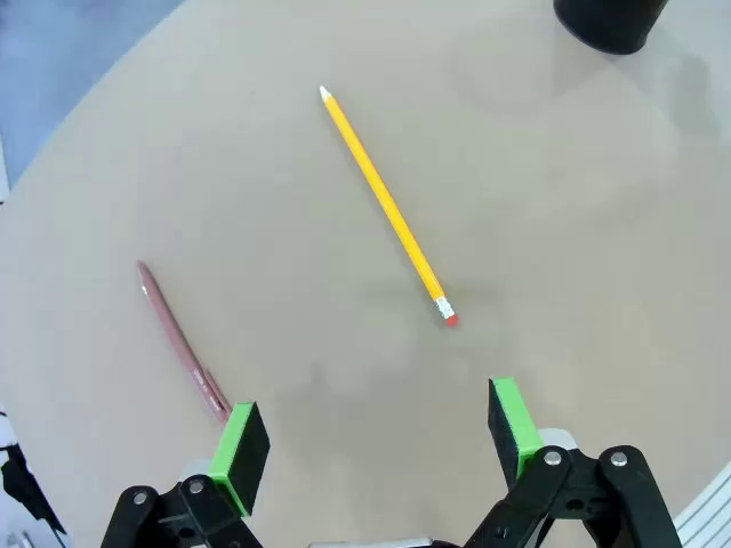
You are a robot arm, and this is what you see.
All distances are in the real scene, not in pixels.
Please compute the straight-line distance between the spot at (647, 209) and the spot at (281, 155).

25.3 cm

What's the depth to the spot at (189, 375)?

27.0 cm

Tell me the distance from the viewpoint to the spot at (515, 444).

9.9 cm

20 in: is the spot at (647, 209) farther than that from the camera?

No

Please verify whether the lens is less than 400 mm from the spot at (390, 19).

Yes

